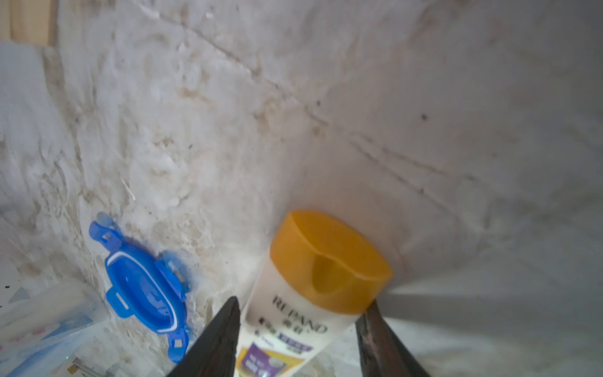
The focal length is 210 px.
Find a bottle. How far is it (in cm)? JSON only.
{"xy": [325, 274], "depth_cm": 7.0}
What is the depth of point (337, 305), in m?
0.07
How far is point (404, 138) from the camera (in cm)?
6.5
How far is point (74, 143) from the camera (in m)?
0.15
